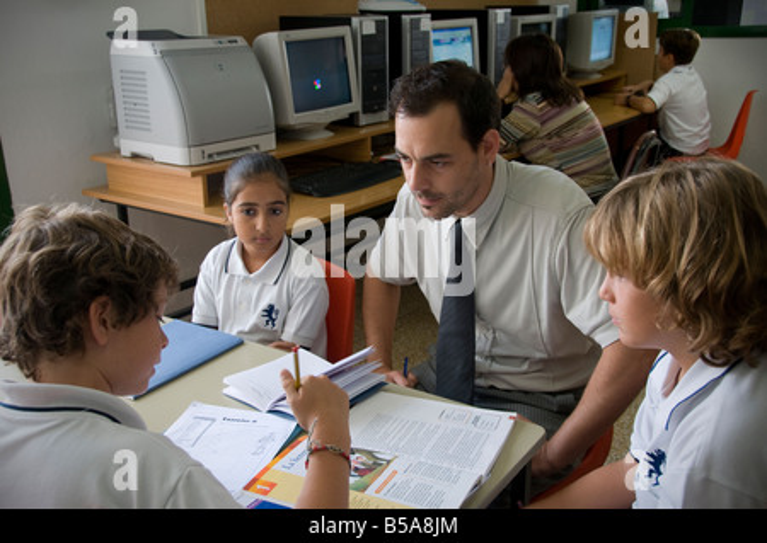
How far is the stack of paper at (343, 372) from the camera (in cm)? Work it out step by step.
Endpoints: (226, 395), (377, 365)
Physical span ≈ 28.7 cm
Apparent span = √((377 - 226)² + (395 - 365)²) = 154 px
Focal length ≈ 720 px
Depth = focal length · physical span / apparent span = 720 · 28.7 / 154 = 134.2 cm
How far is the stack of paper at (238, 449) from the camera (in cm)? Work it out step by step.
Endpoints: (193, 402), (265, 466)
Physical span ≈ 16.1 cm
Apparent span = √((265 - 193)² + (466 - 402)²) = 96 px
Depth = focal length · physical span / apparent span = 720 · 16.1 / 96 = 120.8 cm
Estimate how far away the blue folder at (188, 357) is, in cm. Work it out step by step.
Endpoints: (144, 393), (243, 340)
Physical span ≈ 23.5 cm
Apparent span = √((243 - 144)² + (393 - 340)²) = 112 px
Depth = focal length · physical span / apparent span = 720 · 23.5 / 112 = 151.1 cm
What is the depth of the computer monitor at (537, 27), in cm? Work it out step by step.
Endpoints: (512, 24), (556, 25)
Physical span ≈ 26.2 cm
Apparent span = √((556 - 512)² + (25 - 24)²) = 44 px
Depth = focal length · physical span / apparent span = 720 · 26.2 / 44 = 428.7 cm
